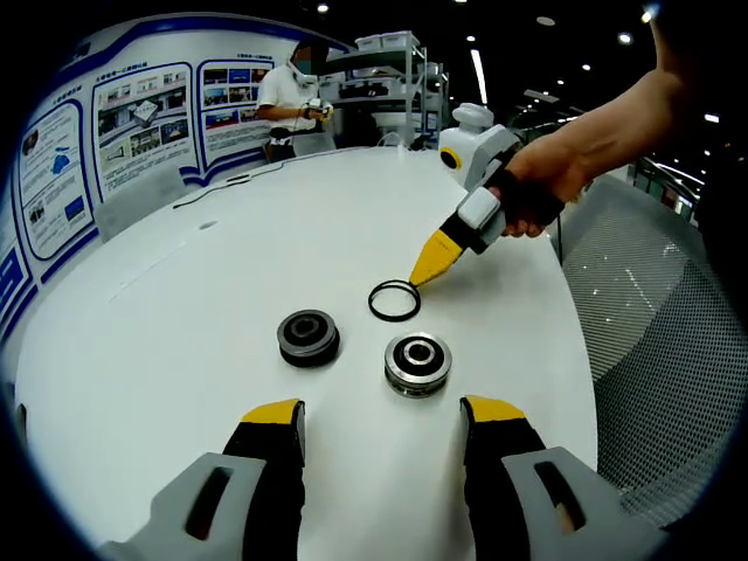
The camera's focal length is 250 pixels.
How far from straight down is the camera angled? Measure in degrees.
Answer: 55 degrees.
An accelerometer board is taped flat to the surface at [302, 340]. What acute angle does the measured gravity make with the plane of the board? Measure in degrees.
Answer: 77 degrees.
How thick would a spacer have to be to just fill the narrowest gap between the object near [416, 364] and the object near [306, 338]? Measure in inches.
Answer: 1.3 inches.
